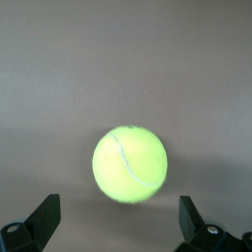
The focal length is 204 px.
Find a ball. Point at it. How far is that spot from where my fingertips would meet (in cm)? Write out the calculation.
Where the fingertips would meet: at (121, 200), depth ~ 16.4 cm
Ball: at (129, 164), depth ~ 17.1 cm
Forward = object depth - fingertip depth = 17.1 - 16.4 = 0.7 cm
Right of the fingertips ~ 0.7 cm
Down from the fingertips ~ -2.8 cm
Distance = sqrt(forward**2 + right**2 + down**2) = sqrt(0.7**2 + 0.7**2 + (-2.8)**2) = 3.0 cm
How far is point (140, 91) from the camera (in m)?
0.216
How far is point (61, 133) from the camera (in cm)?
21.5
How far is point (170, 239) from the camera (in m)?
0.212
